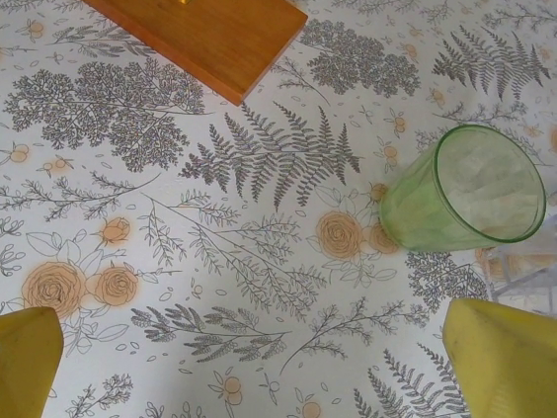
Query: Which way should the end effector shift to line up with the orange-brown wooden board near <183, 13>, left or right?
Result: left
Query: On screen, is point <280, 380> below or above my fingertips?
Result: below
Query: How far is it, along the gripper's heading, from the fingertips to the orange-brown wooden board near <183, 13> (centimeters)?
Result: 31
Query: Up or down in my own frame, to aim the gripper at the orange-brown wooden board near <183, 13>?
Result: up
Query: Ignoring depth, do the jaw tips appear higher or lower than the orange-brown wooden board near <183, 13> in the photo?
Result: lower
